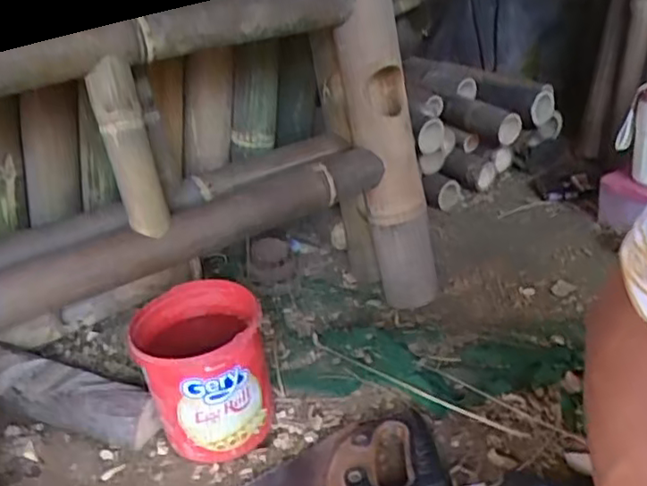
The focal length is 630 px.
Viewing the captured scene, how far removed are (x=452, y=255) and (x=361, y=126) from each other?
13.22 inches

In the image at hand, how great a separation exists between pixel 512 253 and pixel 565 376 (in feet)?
1.092

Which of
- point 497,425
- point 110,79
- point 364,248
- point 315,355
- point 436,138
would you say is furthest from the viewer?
point 436,138

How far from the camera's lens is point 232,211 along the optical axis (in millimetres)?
744

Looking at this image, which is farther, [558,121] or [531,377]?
[558,121]

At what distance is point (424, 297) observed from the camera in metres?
1.013

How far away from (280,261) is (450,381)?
1.155 feet

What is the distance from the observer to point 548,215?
1.176 metres

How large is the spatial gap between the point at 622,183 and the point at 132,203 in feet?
2.671

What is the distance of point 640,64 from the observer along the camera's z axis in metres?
1.185

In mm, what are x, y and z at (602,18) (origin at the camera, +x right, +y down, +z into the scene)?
(577, -464, 1310)

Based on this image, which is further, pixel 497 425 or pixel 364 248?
pixel 364 248

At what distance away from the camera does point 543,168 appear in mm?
1318

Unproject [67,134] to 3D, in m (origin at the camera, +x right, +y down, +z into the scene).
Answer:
(-0.329, -0.139, 0.815)

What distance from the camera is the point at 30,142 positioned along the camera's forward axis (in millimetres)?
813

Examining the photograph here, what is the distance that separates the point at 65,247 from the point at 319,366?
1.120 ft

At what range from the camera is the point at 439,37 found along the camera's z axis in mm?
1680

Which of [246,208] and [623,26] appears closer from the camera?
[246,208]

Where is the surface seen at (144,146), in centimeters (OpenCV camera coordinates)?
(-19.3, -10.3, 68.3)

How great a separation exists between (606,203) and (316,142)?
1.778ft

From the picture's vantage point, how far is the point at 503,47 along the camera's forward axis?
1545 millimetres

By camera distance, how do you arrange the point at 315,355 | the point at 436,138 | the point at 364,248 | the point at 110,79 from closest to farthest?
the point at 110,79 → the point at 315,355 → the point at 364,248 → the point at 436,138

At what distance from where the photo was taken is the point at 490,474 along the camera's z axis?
2.188 feet
